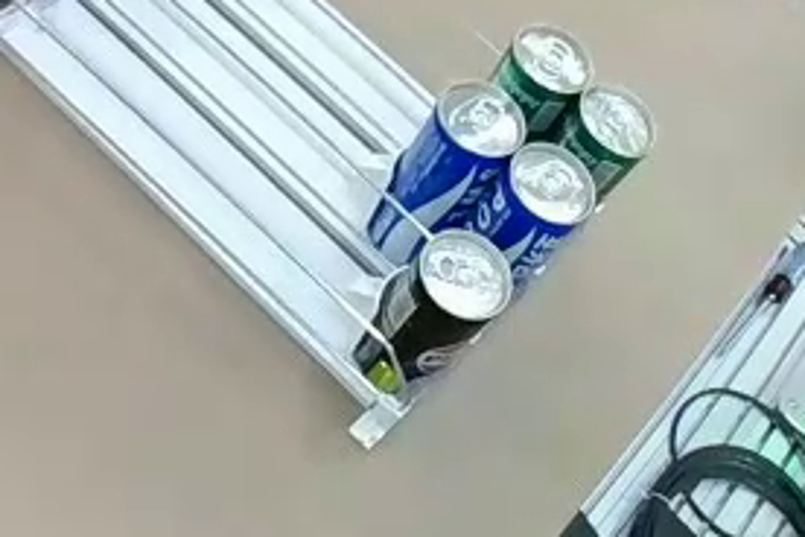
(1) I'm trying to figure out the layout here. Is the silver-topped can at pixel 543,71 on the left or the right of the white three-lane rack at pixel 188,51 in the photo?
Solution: right
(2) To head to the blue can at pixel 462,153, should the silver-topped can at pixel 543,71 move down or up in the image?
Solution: down
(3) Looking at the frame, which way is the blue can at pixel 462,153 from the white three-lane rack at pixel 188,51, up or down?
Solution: down
